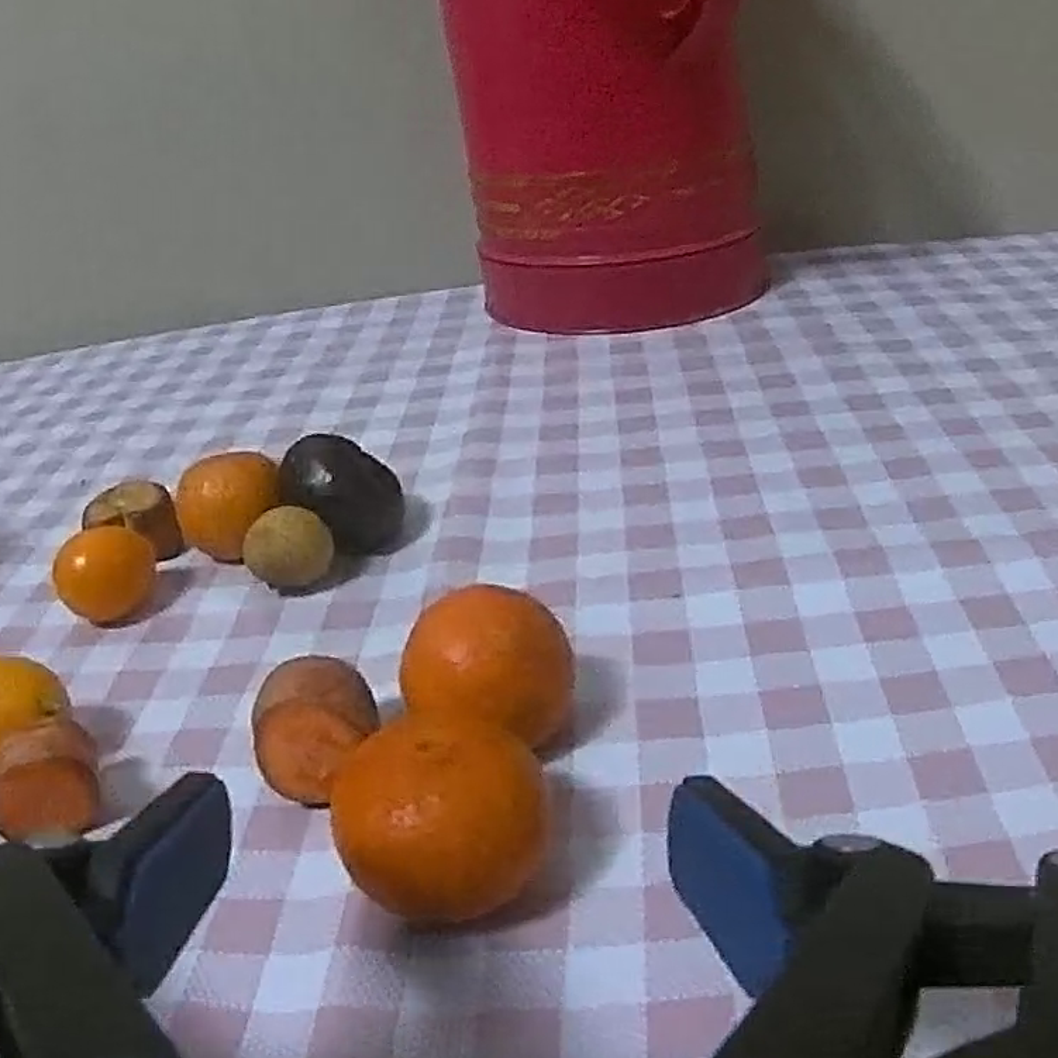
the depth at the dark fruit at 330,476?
31.9 centimeters
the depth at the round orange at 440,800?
18.0 centimeters
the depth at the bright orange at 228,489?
33.0 centimeters
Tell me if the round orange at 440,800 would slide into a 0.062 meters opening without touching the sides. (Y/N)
Y
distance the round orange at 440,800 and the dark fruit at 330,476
15.7 centimeters
